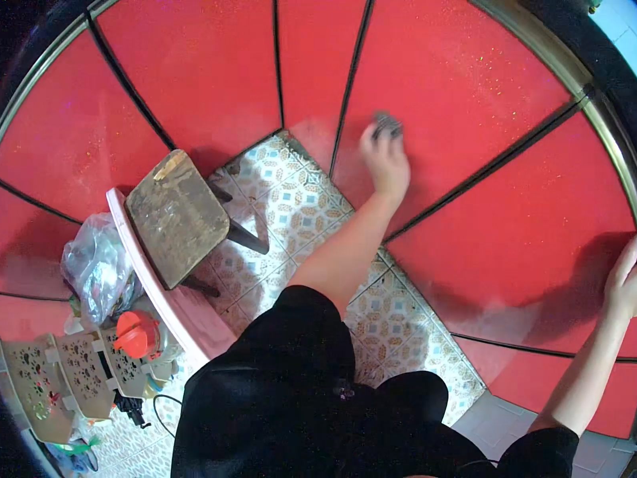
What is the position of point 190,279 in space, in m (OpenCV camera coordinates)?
(-0.478, 0.146, 0.808)

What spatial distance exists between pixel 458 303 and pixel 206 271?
905mm

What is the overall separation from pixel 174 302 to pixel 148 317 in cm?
12.5

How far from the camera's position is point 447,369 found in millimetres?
773

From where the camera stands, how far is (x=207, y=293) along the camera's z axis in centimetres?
81.0

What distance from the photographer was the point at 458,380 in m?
0.762

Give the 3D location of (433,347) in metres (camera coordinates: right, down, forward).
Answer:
(0.434, 0.421, 0.796)

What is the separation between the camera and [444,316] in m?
0.766

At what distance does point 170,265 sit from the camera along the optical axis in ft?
1.509

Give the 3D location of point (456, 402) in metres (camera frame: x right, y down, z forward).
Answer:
(0.568, 0.703, 0.741)

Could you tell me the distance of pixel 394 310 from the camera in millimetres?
829

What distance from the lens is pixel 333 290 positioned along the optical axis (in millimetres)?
324

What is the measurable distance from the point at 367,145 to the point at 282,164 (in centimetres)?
57.8

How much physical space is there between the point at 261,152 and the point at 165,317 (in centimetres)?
72.3

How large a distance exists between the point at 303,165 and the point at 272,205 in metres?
0.198

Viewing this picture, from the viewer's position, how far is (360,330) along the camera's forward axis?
0.812 meters

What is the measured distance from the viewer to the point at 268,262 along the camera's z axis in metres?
0.845
